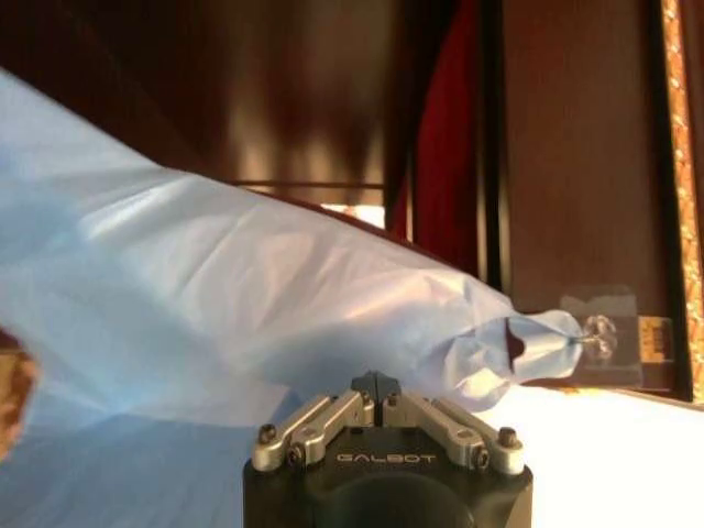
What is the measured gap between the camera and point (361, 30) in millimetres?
602

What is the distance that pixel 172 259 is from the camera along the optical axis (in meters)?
0.232

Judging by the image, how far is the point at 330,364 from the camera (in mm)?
239

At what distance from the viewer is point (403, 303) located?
0.235 metres

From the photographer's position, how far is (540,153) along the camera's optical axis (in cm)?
28.6

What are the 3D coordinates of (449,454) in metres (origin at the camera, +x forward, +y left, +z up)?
(0.136, -0.035, -0.053)

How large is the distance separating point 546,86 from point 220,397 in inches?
12.54

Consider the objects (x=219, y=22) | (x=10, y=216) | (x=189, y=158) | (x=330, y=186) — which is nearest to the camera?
(x=10, y=216)

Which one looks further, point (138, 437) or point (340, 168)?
point (340, 168)

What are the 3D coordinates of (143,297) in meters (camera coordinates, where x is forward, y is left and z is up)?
(0.239, 0.144, -0.015)

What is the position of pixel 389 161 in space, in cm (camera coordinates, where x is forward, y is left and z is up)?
(102.3, -9.3, 23.0)

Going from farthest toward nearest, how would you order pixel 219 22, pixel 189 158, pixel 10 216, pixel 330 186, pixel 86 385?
pixel 330 186, pixel 189 158, pixel 219 22, pixel 86 385, pixel 10 216

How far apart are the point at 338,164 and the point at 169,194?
2.847 ft

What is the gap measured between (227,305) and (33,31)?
1.804 feet

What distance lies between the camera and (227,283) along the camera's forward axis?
23.8cm

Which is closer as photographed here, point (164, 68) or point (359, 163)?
point (164, 68)

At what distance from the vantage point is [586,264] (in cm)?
27.7

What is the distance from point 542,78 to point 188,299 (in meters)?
0.303

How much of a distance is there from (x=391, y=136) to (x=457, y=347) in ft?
2.391

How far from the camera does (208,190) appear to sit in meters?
0.233

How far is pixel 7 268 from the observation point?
9.32 inches

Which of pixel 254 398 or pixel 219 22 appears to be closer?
pixel 254 398

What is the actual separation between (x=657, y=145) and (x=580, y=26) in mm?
97
